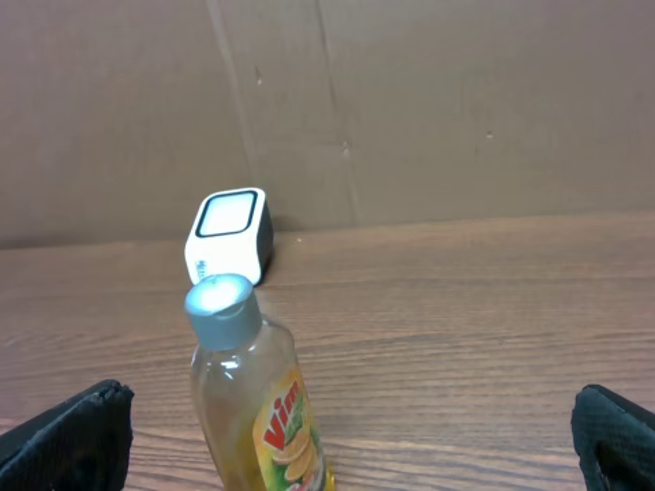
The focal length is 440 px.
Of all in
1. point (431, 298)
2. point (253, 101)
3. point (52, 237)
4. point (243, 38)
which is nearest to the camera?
point (431, 298)

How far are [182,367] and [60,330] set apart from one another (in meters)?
0.208

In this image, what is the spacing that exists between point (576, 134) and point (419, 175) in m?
0.202

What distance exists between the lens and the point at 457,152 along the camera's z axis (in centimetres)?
57.3

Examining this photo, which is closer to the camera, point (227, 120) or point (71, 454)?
point (71, 454)

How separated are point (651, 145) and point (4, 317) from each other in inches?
33.32

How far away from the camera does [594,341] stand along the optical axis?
0.349 meters

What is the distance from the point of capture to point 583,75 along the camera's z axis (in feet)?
1.613

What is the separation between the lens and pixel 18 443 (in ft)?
0.229

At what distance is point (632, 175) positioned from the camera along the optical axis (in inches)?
20.66

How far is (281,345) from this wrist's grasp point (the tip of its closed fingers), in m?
0.129

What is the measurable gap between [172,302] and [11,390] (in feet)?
0.564

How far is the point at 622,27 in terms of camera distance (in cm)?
45.9

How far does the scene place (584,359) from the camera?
1.099ft

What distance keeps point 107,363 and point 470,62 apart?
0.523 metres

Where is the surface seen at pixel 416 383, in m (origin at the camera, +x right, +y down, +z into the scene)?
(0.072, 0.111, 0.351)

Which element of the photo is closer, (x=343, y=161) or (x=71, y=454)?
(x=71, y=454)

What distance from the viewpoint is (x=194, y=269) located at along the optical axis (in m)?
0.546

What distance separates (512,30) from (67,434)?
0.562m

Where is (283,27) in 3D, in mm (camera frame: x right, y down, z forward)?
(-55, -275, 562)

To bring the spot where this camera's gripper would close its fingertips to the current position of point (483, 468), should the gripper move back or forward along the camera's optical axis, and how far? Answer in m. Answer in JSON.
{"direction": "forward", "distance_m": 0.179}

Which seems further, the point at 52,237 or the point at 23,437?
the point at 52,237

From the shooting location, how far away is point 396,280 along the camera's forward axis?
0.498 meters

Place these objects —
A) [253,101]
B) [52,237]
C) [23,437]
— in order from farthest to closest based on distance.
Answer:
[52,237], [253,101], [23,437]

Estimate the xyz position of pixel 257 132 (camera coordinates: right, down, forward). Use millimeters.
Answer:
(-98, -160, 639)

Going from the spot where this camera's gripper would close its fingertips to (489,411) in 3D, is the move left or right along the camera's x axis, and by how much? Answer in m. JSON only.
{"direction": "right", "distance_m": 0.110}

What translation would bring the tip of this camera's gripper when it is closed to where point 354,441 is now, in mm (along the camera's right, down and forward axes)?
(12, 105, 219)
